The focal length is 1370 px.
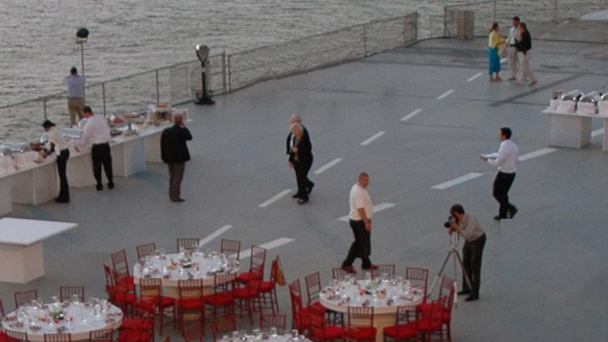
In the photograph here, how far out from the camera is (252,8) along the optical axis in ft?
230

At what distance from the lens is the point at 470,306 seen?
1984cm

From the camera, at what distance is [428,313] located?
18038mm

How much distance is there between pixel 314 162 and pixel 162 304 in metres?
9.57

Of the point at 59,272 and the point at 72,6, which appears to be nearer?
the point at 59,272

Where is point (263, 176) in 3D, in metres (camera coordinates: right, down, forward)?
(-0.80, 0.12, 27.22)

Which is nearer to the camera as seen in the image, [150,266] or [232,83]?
[150,266]

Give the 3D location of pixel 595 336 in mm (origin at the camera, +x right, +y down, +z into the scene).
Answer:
(3704, 2107, 17390)

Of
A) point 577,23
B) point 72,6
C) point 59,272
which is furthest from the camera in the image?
point 72,6

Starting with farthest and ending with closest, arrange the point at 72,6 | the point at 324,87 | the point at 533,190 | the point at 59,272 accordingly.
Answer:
the point at 72,6 → the point at 324,87 → the point at 533,190 → the point at 59,272

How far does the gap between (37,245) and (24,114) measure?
2438 cm

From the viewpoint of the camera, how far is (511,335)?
18.7 m

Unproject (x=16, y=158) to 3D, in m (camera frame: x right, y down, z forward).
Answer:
(-5.29, -0.23, 25.34)

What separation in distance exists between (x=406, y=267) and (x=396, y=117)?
37.3 feet

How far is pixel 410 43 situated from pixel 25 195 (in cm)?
1854

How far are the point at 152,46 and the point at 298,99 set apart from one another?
90.2 ft

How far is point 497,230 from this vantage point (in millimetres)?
23471

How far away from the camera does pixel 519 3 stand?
4689cm

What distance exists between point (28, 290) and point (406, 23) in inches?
931

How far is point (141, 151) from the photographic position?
92.4 feet

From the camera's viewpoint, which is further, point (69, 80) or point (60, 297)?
point (69, 80)

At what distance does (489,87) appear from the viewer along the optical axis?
35157mm

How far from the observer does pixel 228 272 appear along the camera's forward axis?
64.0 ft
